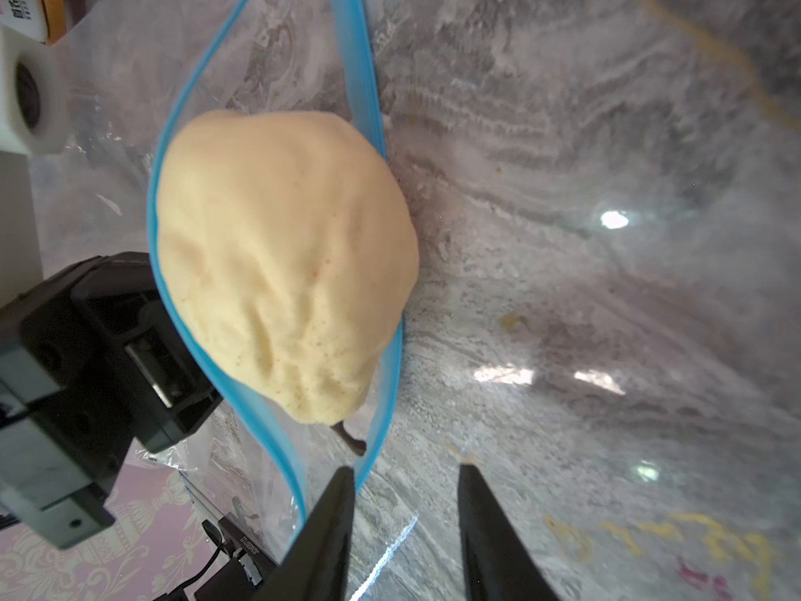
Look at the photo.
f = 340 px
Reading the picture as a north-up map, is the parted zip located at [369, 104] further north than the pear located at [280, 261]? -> Yes.
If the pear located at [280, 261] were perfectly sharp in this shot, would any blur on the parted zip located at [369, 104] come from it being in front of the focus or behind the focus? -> Behind the focus.
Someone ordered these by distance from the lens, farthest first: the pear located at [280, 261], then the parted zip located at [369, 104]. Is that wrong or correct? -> Wrong.
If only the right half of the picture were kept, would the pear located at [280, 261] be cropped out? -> Yes.
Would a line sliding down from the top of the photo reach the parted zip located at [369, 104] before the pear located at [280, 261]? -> Yes.
